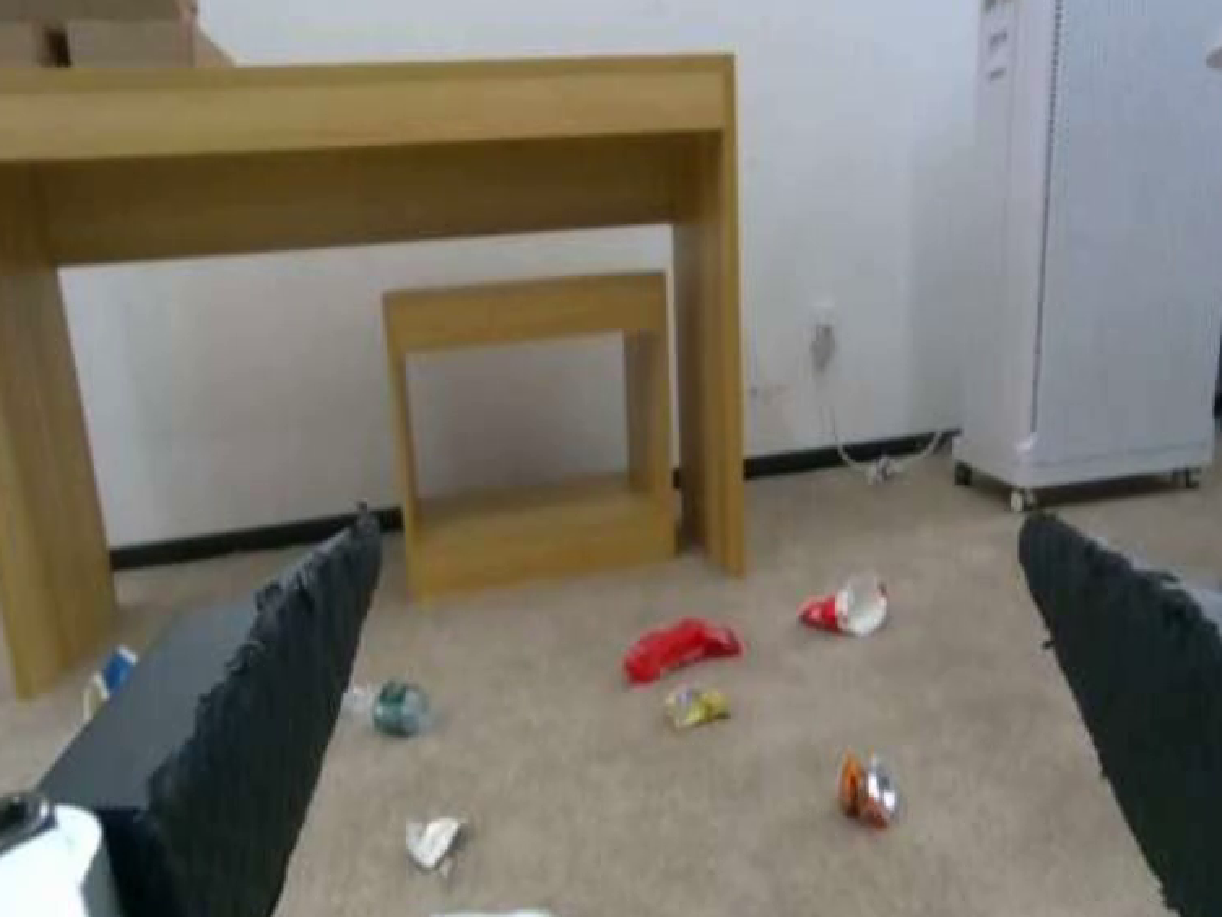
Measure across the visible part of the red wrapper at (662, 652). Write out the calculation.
True size ≈ 19.9 cm
Edges: (625, 664), (732, 631)
Size in the image = sqrt((732 - 625)^2 + (664 - 631)^2) = 112 px
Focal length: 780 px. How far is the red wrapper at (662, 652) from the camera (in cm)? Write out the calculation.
Depth = focal length * true size / size in the image = 780 * 19.9 / 112 = 138.6 cm
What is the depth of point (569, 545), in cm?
171.4
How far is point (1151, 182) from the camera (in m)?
1.76
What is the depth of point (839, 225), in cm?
224.0
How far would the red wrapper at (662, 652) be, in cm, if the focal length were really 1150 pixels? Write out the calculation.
Depth = focal length * true size / size in the image = 1150 * 19.9 / 112 = 204.3 cm
